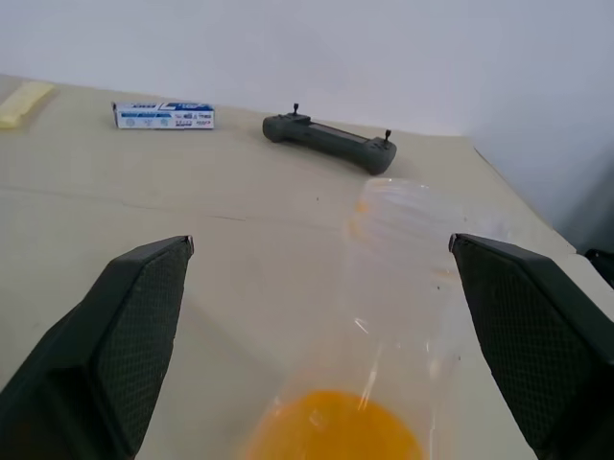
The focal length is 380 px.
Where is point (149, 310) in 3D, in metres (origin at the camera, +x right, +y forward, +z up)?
(-0.030, 0.073, -0.015)

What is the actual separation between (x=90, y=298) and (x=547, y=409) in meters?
0.081

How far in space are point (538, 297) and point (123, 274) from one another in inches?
2.99

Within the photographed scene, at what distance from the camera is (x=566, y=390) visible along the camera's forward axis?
6.0 centimetres

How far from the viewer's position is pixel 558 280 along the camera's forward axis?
0.069 meters

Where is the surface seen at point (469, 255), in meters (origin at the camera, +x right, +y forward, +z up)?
(0.042, 0.093, -0.006)

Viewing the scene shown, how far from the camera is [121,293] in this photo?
0.216 feet

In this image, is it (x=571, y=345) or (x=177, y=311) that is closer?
(x=571, y=345)

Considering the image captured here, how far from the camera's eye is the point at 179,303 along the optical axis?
9.6 centimetres

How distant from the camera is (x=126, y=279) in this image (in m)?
0.070

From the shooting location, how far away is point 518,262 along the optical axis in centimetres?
7.5

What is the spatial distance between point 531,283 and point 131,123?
627 mm

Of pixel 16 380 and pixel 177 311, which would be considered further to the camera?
pixel 177 311

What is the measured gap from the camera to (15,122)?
535 mm

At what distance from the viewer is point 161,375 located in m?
0.079

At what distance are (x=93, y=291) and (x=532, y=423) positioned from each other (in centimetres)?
8.3

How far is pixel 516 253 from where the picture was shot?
0.080 m

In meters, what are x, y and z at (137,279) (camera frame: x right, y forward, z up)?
(-0.030, 0.070, -0.009)

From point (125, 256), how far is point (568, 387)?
8.4 centimetres

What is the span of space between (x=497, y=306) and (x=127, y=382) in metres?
0.073
